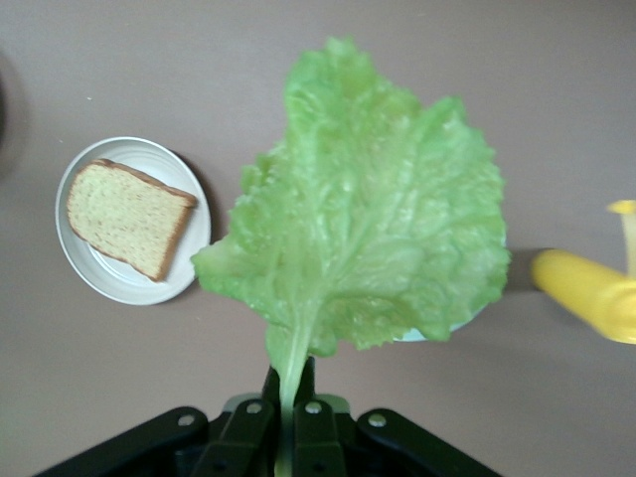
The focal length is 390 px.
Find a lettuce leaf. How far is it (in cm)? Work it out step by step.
Pixel: (365, 238)
Endpoints: (227, 295), (475, 130)
Apparent size = √((475 − 227)² + (295 − 130)²) = 298 px
Actual size ≈ 10.9 cm
Distance = focal length × actual size ÷ apparent size = 390 × 10.9 ÷ 298 = 14.3 cm
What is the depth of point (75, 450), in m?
0.543
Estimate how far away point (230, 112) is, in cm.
43.8
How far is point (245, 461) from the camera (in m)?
0.086
